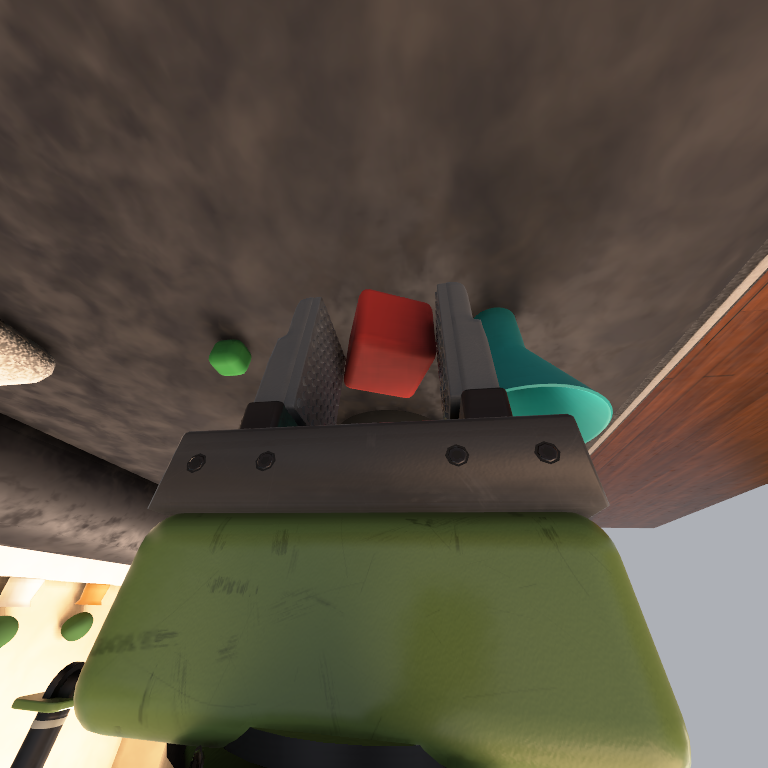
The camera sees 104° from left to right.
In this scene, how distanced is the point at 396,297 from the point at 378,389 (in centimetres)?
4.1

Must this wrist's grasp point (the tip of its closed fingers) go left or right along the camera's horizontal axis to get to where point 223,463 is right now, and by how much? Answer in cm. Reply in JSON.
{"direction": "left", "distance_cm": 3.8}

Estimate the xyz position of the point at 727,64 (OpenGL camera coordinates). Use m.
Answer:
(0.171, 0.159, -0.148)

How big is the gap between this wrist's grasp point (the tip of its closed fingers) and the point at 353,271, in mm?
139

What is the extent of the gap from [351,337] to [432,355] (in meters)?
0.037

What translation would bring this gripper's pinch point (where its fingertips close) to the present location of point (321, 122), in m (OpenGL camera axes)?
(-0.037, 0.127, -0.043)

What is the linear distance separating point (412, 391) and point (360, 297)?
0.047 m

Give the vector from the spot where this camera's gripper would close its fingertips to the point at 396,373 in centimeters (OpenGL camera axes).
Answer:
(0.5, -2.1, 0.5)

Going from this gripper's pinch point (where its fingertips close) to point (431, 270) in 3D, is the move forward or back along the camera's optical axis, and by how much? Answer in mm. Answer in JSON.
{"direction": "forward", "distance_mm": 115}

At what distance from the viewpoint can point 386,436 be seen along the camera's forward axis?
67 mm

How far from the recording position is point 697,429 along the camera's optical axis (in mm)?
1950

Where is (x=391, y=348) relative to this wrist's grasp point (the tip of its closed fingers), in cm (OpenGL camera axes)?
(0.2, -1.1, 1.6)

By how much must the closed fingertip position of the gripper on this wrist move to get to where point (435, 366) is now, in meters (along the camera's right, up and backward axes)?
(0.058, -0.005, -0.210)

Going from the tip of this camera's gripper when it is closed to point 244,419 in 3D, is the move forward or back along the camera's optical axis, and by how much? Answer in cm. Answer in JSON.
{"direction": "back", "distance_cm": 4.6}

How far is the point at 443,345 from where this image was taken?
94 millimetres

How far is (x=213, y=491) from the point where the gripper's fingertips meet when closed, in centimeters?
8.9

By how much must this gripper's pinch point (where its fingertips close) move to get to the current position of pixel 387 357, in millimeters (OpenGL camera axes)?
(1, -15, 12)

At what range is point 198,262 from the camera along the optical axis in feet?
0.808

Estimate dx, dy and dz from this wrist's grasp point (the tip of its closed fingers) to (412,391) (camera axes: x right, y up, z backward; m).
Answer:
(0.013, -0.028, -0.006)

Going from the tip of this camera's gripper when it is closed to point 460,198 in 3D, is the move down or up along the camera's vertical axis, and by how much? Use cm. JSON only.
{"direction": "up", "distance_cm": 10.0}
